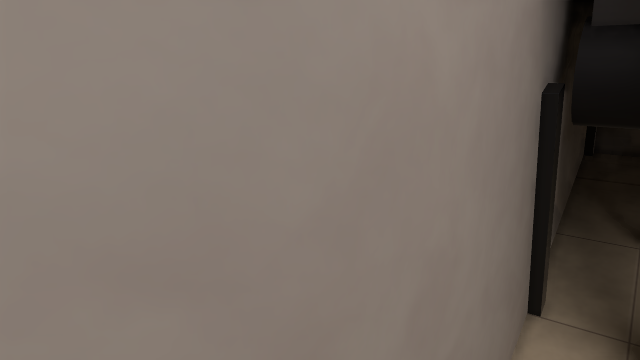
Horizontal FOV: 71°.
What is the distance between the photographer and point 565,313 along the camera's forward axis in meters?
1.825

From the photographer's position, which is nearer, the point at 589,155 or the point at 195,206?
the point at 195,206

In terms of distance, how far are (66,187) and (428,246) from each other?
2.043ft

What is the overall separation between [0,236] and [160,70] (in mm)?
136

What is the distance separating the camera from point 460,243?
3.047 feet

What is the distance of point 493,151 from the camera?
3.407 feet

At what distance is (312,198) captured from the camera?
468 mm

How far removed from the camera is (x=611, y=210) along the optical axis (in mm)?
2350

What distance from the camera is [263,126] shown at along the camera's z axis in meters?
0.391

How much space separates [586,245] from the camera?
2152 millimetres

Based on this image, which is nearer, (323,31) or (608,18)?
(323,31)

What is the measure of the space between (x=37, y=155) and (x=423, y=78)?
1.732 ft

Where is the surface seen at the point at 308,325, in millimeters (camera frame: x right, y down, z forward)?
(-13, 161, 497)

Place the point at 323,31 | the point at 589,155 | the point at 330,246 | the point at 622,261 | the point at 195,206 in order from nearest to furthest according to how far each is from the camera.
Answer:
the point at 195,206
the point at 323,31
the point at 330,246
the point at 622,261
the point at 589,155

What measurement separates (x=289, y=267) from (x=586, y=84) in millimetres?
1306

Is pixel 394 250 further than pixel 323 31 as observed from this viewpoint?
Yes

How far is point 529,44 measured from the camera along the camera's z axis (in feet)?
3.873

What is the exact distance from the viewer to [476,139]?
915mm

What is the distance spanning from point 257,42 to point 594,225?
240.6 cm

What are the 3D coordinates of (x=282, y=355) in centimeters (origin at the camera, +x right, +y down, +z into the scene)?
(-3.9, 18.2, 46.5)

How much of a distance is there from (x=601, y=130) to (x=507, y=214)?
2010 mm

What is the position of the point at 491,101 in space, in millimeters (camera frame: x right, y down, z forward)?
(368, -169, 964)

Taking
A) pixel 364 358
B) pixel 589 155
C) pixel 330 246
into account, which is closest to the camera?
pixel 330 246
